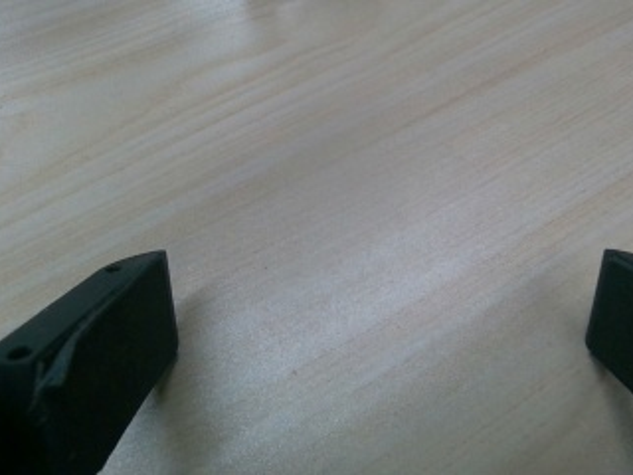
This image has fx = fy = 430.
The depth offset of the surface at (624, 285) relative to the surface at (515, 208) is -4.1 cm.
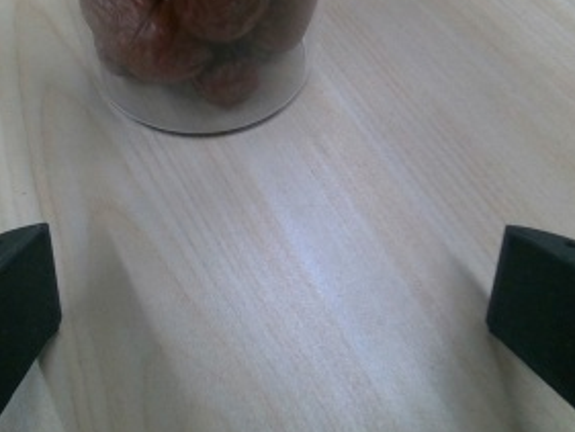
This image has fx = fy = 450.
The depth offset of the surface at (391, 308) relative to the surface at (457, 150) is -2.1 cm.
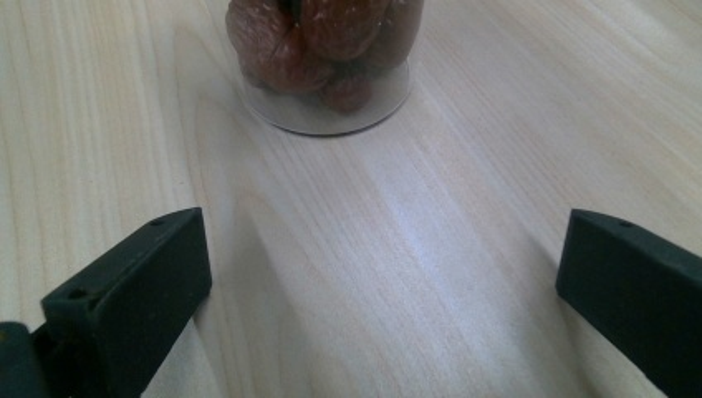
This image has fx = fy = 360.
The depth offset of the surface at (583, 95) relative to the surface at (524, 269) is 2.9 cm.
